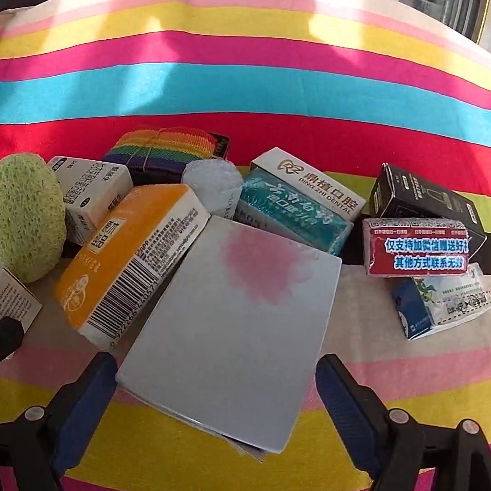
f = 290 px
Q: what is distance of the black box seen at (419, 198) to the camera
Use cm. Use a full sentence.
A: The black box seen at (419, 198) appears at a camera distance of 13.2 cm.
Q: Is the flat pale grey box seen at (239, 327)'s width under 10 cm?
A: Yes
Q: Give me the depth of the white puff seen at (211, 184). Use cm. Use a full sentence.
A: From the lens, the white puff seen at (211, 184) is about 12.6 cm away.
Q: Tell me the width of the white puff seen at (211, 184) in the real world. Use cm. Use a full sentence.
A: Edge to edge, the white puff seen at (211, 184) spans 2.9 cm.
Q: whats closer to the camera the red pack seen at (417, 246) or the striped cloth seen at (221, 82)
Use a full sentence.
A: Of the red pack seen at (417, 246) and the striped cloth seen at (221, 82), the lower depth value goes to the red pack.
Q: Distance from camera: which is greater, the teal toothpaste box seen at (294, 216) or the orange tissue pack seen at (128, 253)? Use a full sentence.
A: Between the teal toothpaste box seen at (294, 216) and the orange tissue pack seen at (128, 253), the one lying at greater depth is the teal toothpaste box.
